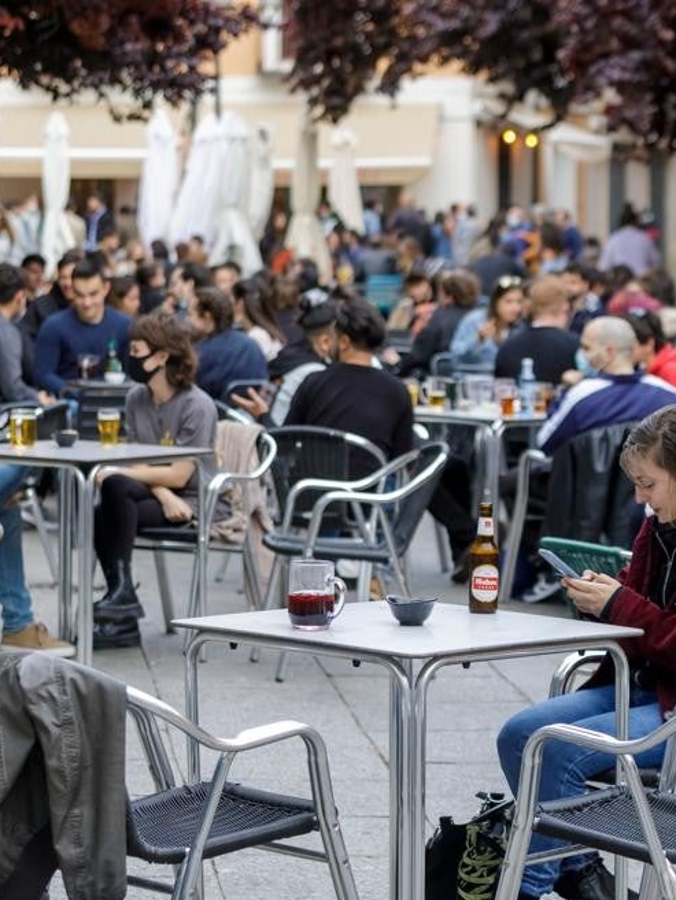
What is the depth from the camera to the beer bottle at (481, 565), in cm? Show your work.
Edge pixels: (481, 503), (485, 614)
True size across the view ≈ 25.6 cm
Size in the image = sqrt((485 - 481)^2 + (614 - 503)^2) = 111 px
Focal length ≈ 2440 px
Depth = focal length * true size / size in the image = 2440 * 25.6 / 111 = 562.7 cm
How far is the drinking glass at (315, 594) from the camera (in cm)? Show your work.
Edge pixels: (314, 558), (314, 630)
True size across the view ≈ 15.7 cm
Size in the image = 630 - 558 = 72 px
Depth = focal length * true size / size in the image = 2440 * 15.7 / 72 = 532.1 cm
